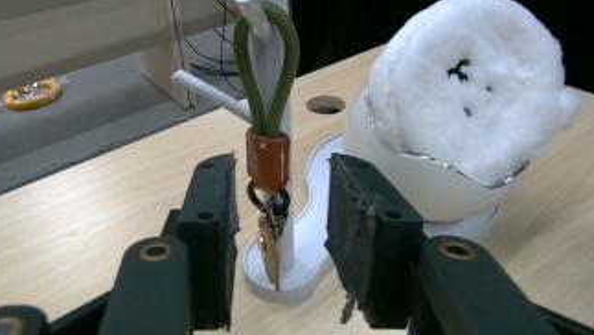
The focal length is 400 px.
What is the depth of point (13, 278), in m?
0.316
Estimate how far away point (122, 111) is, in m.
1.885
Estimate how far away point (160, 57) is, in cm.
184.4
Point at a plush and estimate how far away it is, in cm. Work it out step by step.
Pixel: (473, 102)
Endpoints: (405, 25), (535, 155)
Apparent size = √((535 − 405)² + (155 − 25)²) = 184 px
Real size ≈ 12.8 cm
Depth = focal length × real size ÷ apparent size = 400 × 12.8 ÷ 184 = 27.8 cm
